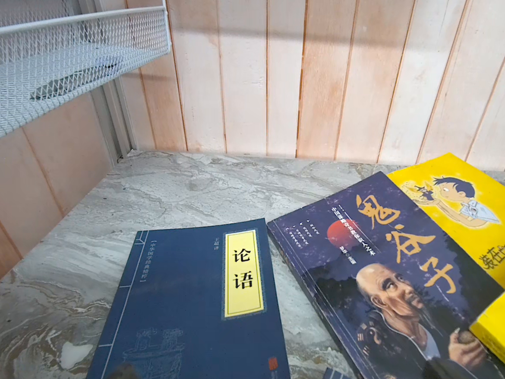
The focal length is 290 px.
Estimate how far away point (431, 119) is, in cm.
43.6
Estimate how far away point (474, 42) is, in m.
0.385
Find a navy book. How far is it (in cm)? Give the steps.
Position in the image: (194, 326)
Opposite edges: (93, 358), (281, 329)
Size in pixels = √((281 - 93)² + (358 - 329)²) = 190 px
Actual size ≈ 12.8 cm
Distance from the camera = focal length · actual size / size in pixels = 290 · 12.8 / 190 = 19.5 cm
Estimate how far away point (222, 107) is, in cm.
43.7
